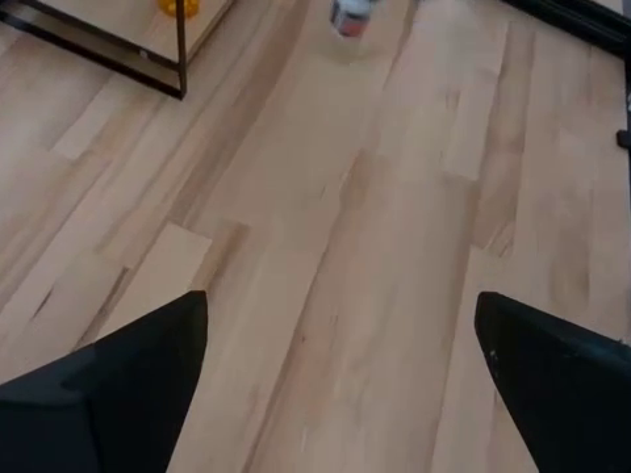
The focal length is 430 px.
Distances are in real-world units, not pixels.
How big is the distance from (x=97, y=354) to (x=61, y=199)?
333 mm

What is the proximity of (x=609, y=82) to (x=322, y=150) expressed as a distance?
19.11 inches

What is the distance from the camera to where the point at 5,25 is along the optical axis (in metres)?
0.41

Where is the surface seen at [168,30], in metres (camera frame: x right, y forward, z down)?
(-0.137, 0.394, -0.192)

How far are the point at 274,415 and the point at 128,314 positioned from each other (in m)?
0.14

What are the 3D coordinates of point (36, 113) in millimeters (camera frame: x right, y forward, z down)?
(-250, 375, -110)

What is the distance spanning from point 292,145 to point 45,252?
9.39 inches

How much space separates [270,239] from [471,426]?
0.23 m

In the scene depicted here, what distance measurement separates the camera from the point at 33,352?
0.975 feet

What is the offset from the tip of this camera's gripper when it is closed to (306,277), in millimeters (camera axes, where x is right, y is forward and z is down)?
(-16, 265, 16)

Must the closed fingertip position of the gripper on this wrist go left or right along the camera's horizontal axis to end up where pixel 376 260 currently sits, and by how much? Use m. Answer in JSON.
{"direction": "right", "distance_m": 0.048}

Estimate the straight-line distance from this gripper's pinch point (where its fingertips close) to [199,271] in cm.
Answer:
26.5

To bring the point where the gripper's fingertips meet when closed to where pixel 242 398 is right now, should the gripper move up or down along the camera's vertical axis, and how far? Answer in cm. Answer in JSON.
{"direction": "down", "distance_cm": 10.3}

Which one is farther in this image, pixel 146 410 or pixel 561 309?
pixel 561 309

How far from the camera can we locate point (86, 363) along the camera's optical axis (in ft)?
0.22

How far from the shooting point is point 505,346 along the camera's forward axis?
9.4 centimetres

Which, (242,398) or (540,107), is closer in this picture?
(242,398)

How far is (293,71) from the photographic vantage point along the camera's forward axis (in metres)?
0.47

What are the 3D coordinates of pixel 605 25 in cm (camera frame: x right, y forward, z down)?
(45.0, 66.4, -32.8)

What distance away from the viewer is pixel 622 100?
615mm

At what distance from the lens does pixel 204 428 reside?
0.30 metres

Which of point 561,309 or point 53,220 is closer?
point 53,220

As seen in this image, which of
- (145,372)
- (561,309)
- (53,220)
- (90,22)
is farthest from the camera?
(561,309)

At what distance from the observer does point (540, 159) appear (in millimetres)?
516

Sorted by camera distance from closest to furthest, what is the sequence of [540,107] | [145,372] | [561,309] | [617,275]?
[145,372]
[561,309]
[617,275]
[540,107]

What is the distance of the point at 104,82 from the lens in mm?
407

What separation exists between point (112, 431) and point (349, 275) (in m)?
0.33
